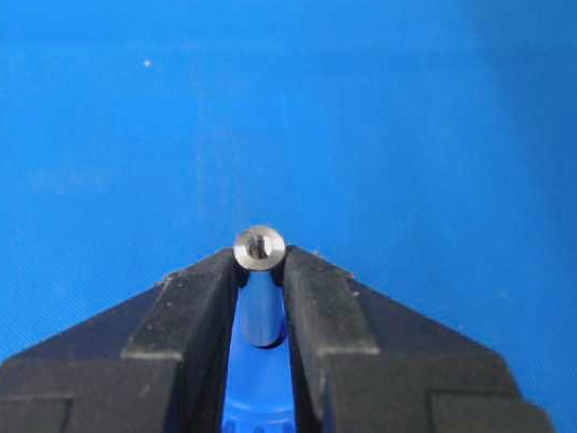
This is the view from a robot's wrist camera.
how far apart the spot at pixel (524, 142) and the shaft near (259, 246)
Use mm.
155
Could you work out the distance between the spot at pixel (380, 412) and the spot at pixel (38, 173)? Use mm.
202
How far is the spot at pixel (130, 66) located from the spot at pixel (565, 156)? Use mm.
169
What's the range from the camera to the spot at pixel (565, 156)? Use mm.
272
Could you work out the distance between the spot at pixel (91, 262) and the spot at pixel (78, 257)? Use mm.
5
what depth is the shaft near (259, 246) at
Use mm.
156
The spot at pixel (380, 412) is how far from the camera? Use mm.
74
